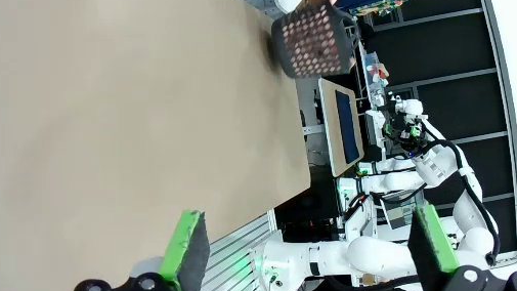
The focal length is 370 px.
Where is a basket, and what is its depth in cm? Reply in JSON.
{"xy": [312, 43], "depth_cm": 104.5}
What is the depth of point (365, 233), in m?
2.661
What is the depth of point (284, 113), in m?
1.179
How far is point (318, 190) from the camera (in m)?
2.240
